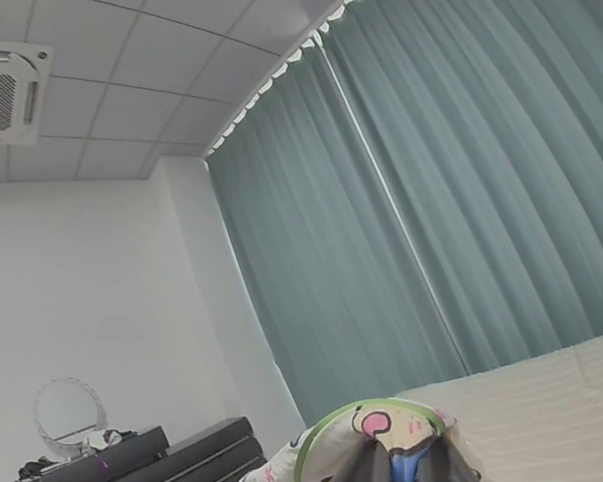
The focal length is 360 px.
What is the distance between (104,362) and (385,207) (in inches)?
94.64

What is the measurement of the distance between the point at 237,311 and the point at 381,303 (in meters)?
1.410

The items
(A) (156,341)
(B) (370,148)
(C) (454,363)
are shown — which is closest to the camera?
(C) (454,363)

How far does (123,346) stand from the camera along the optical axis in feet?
9.140

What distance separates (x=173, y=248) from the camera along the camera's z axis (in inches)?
127.54

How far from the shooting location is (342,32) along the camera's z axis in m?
2.280

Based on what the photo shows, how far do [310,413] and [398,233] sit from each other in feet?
5.796

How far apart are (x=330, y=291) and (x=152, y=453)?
168.2 cm

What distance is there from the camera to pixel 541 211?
147.9 centimetres

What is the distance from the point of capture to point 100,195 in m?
3.203

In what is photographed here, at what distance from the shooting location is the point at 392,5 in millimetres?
1980

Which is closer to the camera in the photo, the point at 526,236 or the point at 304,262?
the point at 526,236

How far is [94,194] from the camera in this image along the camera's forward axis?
3181 mm

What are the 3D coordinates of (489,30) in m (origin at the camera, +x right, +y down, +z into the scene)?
(0.948, -1.152, 1.564)

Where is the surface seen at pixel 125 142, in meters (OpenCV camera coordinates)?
(-1.511, -0.811, 2.933)

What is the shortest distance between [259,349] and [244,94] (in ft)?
7.076

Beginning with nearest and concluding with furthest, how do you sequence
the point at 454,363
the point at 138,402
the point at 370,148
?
the point at 454,363 → the point at 370,148 → the point at 138,402

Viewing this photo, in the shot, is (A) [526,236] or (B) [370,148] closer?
(A) [526,236]

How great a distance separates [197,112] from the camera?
116.24 inches

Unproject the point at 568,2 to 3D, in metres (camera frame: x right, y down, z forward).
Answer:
(1.249, -1.231, 1.244)

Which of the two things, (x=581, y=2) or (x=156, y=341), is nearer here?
(x=581, y=2)

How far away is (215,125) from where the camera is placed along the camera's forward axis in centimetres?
322.6

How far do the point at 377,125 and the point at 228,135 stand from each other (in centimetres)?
166.7
